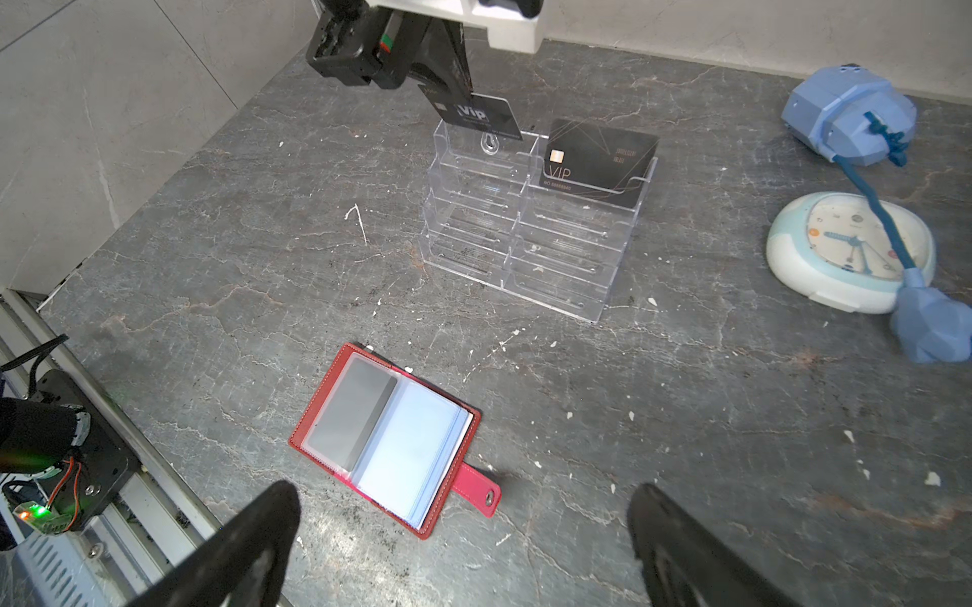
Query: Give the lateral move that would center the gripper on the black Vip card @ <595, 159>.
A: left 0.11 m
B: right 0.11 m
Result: B
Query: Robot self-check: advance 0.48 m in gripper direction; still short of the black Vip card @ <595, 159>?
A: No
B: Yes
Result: A
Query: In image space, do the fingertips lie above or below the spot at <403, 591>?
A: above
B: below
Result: A
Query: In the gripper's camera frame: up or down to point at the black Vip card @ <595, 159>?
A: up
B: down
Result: A
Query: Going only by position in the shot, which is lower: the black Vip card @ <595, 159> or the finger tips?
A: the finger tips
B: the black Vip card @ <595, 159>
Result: A
